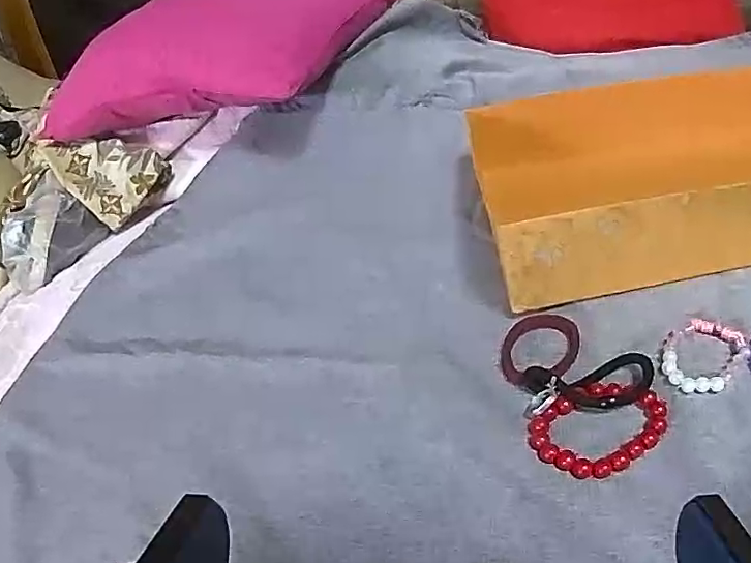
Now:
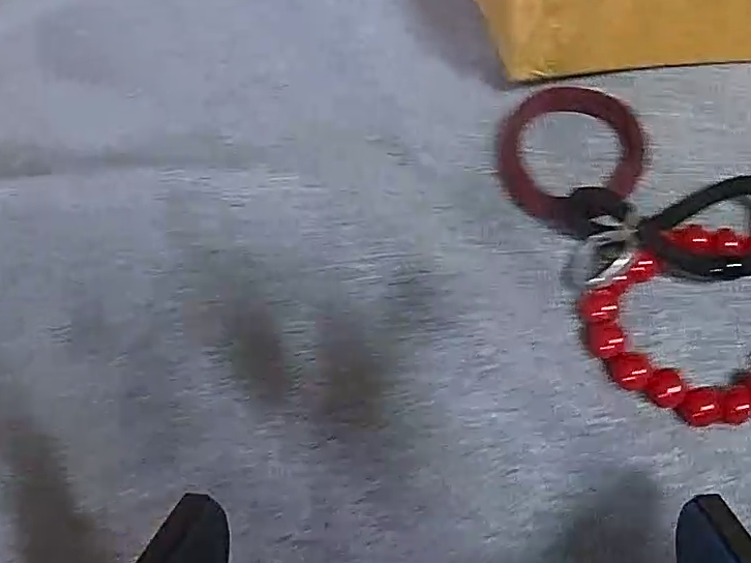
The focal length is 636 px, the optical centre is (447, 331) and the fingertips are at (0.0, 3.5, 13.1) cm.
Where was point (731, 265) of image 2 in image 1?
[612, 401]
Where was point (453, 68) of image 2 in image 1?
[486, 306]
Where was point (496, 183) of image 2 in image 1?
[498, 370]
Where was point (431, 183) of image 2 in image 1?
[465, 373]
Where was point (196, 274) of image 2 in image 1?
[337, 415]
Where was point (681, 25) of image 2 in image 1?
[603, 273]
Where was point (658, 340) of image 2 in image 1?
[568, 440]
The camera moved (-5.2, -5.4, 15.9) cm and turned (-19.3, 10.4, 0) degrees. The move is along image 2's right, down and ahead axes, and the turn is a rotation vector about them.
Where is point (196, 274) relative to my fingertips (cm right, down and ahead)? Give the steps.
Match in image 1: (337, 415)
Lens distortion: too large to triangulate
Depth by eye ≈ 17.5 cm
Right of the camera ≈ -7.3 cm
Down from the camera ≈ -1.6 cm
Offset = (right, down, depth) − fingertips = (-7.3, -1.6, 17.5) − (0.0, 3.5, 13.1) = (-7.3, -5.1, 4.4) cm
Would the fingertips close on that exact spot? no
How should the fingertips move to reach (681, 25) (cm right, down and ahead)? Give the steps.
Match in image 1: (603, 273)
Lens distortion: too large to triangulate
Depth by eye ≈ 18.6 cm
Right of the camera ≈ 7.9 cm
Down from the camera ≈ -10.3 cm
Offset = (right, down, depth) − fingertips = (7.9, -10.3, 18.6) − (0.0, 3.5, 13.1) = (7.9, -13.8, 5.5) cm
Would the fingertips close on that exact spot? no
